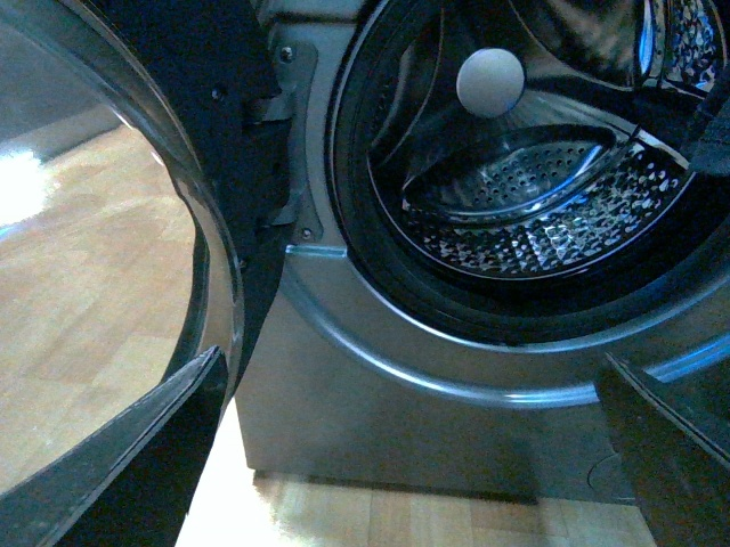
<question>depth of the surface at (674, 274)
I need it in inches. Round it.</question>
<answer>17</answer>
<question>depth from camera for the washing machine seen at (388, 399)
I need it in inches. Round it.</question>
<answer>20</answer>
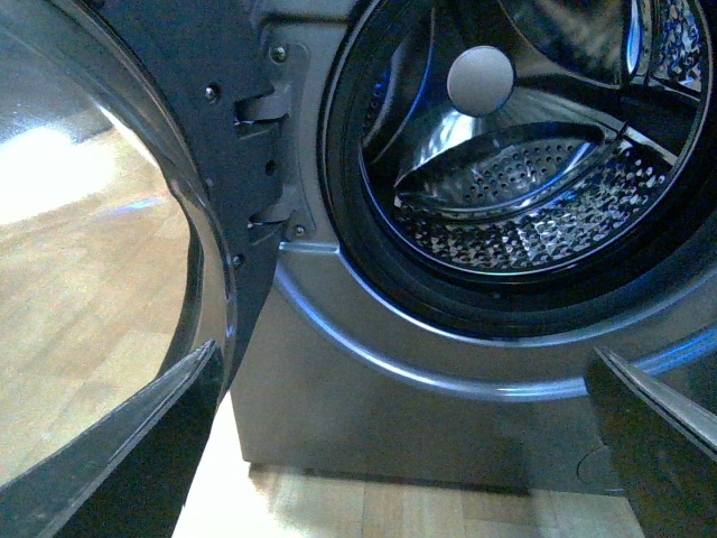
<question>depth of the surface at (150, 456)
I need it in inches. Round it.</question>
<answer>3</answer>
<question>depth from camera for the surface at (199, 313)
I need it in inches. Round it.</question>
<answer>11</answer>
